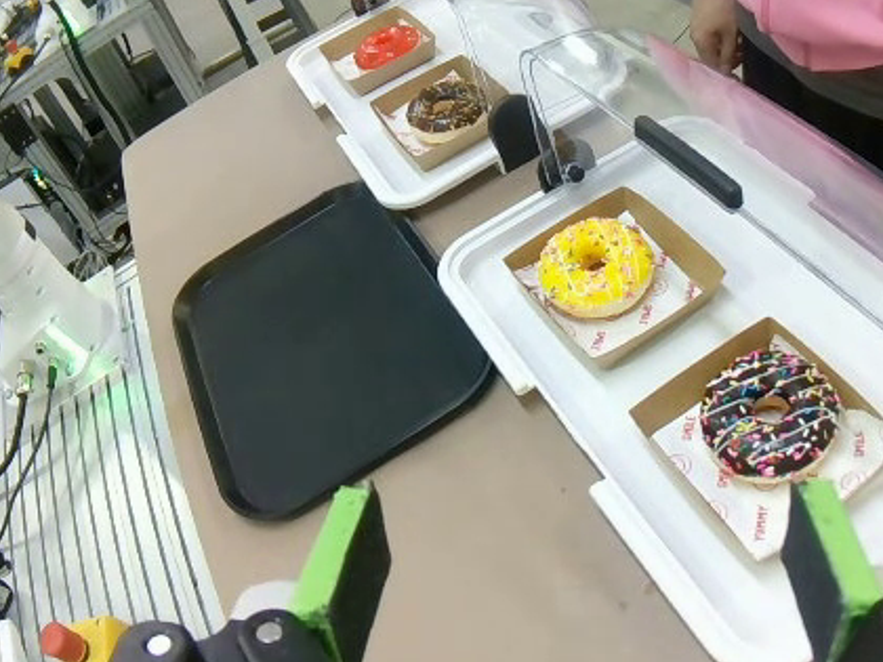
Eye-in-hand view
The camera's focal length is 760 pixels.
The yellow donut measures 3.6 in across.
